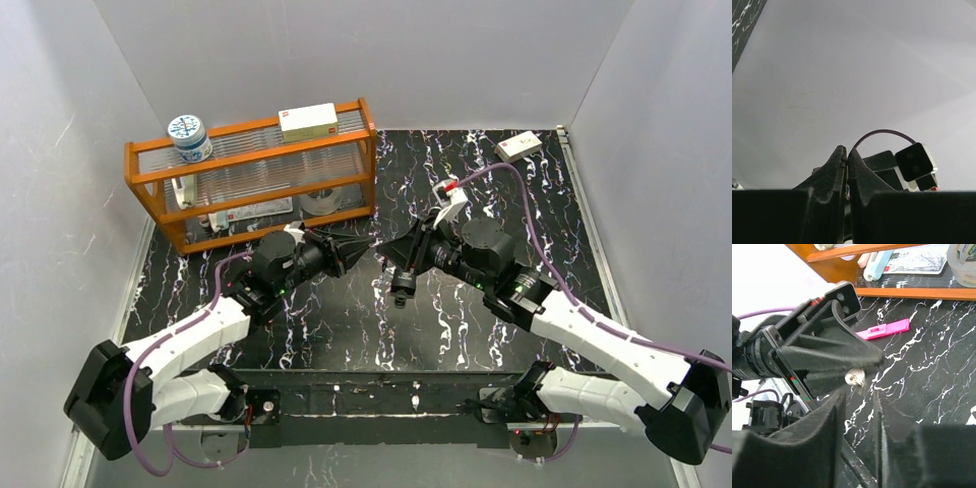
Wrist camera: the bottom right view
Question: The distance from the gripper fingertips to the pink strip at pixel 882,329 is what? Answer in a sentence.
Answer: Distance from the claw tips to the pink strip at pixel 882,329 is estimated at 14.5 in.

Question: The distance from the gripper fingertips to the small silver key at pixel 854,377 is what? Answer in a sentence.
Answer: Distance from the claw tips to the small silver key at pixel 854,377 is estimated at 0.9 in.

